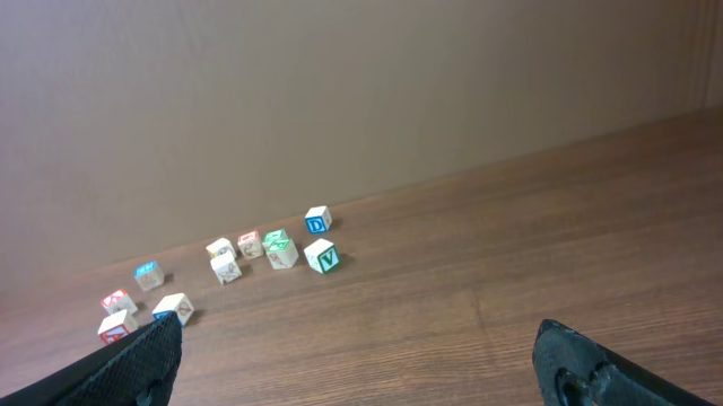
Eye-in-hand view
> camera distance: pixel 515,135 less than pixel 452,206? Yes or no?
no
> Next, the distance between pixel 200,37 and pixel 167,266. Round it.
14 inches
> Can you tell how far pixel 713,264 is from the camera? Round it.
12 inches
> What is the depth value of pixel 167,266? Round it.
24 inches
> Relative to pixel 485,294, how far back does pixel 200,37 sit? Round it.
7 inches
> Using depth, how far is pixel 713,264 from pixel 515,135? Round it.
13 inches
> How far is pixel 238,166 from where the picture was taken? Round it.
24 inches
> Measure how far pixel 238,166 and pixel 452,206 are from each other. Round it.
14 inches
